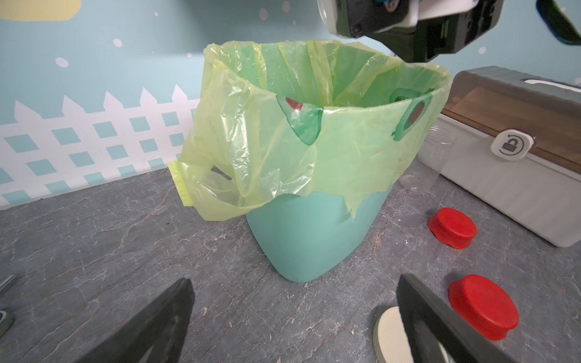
Which word, right or left, makes 'the red lid at [481, 301] is not to the ___ of the gripper' true from the camera's view?
left
If you faced the camera, which of your ears, left or right, would be farther from the red lid at [481, 301]?
right
